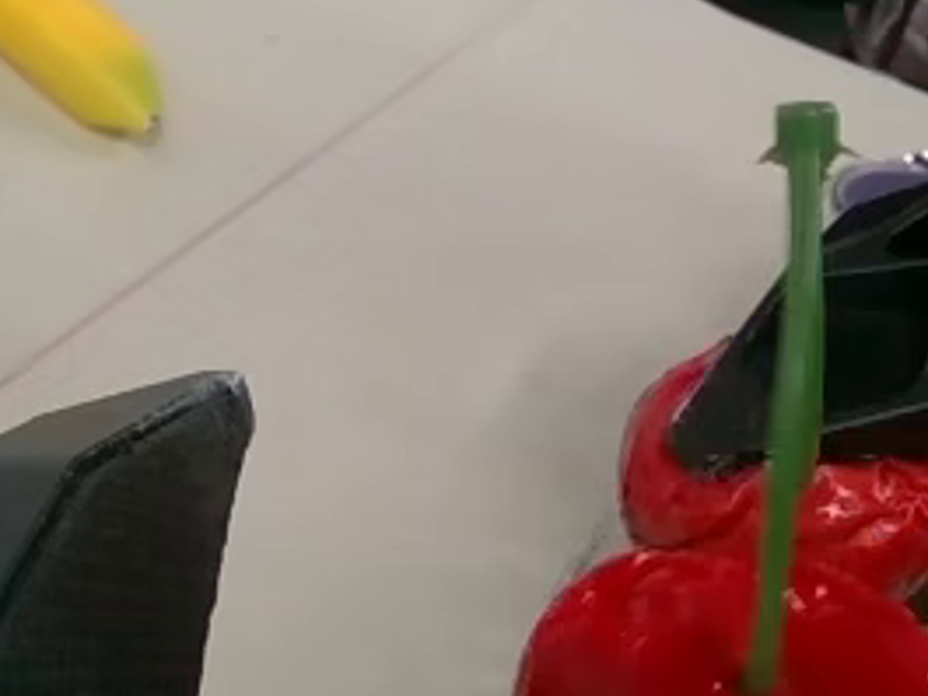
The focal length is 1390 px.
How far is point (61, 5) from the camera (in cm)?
46.8
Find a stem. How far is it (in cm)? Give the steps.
Position in the image: (807, 148)
Edges: (771, 695), (808, 105)
Size in the image = sqrt((808 - 771)^2 + (695 - 105)^2) = 591 px
Actual size ≈ 4.2 cm
Distance = focal length * actual size / size in the image = 1390 * 4.2 / 591 = 9.9 cm
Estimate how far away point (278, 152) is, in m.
0.476
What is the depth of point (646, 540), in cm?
11.0
